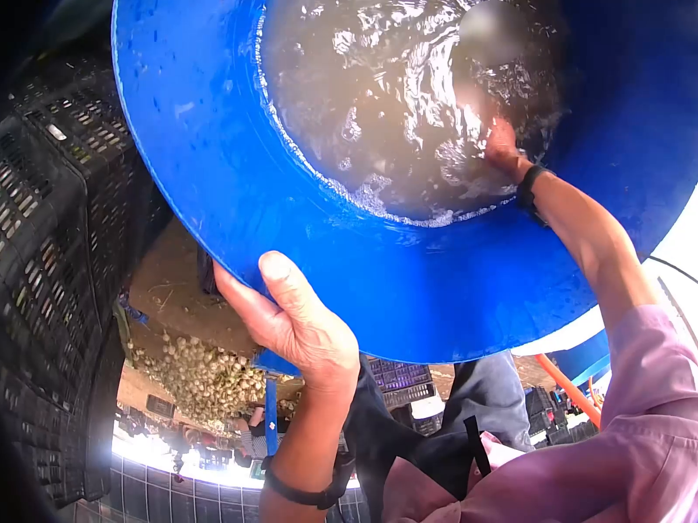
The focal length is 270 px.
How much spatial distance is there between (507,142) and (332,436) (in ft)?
1.583

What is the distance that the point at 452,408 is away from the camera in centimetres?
42.3

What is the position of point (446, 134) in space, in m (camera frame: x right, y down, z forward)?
(0.147, -0.198, 0.361)

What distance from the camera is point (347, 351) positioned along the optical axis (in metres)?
0.187

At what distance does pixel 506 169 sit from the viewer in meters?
0.359

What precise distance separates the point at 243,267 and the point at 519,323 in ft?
1.184

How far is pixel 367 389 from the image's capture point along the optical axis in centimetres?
63.6

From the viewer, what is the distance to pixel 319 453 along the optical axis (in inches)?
7.97

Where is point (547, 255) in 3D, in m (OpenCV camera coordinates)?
(0.340, -0.009, 0.370)

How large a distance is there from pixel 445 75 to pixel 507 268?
12.85 inches

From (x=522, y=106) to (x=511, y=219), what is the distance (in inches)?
8.74

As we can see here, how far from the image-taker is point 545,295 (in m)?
0.326

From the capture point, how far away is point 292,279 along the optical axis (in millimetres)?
163

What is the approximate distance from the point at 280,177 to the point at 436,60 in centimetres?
27.8

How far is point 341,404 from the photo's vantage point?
0.652 ft

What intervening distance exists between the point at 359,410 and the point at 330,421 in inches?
16.28

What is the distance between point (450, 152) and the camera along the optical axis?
14.98 inches

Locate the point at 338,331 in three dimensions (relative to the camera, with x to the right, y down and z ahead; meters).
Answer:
(-0.007, 0.048, 0.181)
